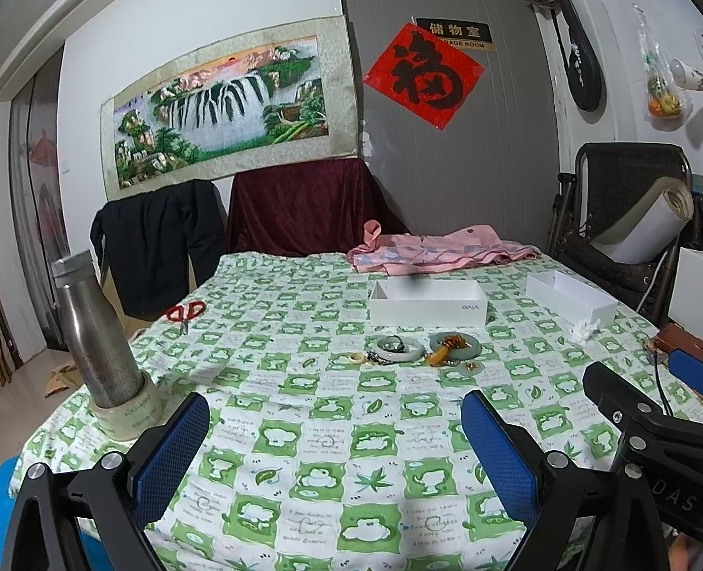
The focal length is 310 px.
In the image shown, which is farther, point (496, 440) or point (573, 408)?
point (573, 408)

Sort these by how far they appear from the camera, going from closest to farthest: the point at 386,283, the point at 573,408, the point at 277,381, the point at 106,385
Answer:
1. the point at 106,385
2. the point at 573,408
3. the point at 277,381
4. the point at 386,283

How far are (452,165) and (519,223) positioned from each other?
0.34 meters

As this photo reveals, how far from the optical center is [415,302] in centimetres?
46.2

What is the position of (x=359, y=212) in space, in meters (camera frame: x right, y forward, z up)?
(0.024, 0.888, 0.212)

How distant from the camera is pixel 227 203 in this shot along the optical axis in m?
1.09

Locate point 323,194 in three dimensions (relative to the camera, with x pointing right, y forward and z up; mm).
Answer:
(-80, 888, 269)

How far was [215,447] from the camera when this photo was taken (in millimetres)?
255

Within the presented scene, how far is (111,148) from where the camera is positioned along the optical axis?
1.04m

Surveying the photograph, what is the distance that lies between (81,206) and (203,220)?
0.91 meters

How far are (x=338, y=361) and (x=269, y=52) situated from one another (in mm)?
1101

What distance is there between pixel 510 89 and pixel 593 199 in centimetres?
49.4

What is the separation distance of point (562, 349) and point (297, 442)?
37.4 cm

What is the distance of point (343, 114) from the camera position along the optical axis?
0.96 metres

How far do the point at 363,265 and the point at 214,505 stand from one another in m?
0.62

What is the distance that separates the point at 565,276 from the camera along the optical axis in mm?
532

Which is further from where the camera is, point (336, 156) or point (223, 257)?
point (336, 156)

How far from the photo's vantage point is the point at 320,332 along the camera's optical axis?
0.48 metres

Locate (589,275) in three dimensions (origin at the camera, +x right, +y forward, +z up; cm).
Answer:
(68.7, 71.2, 4.1)

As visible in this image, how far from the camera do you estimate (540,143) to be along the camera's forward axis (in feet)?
3.07

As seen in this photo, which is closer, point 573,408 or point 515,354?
point 573,408

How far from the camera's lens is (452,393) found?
12.61 inches

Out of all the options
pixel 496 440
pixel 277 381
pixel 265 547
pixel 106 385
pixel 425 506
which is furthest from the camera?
pixel 277 381
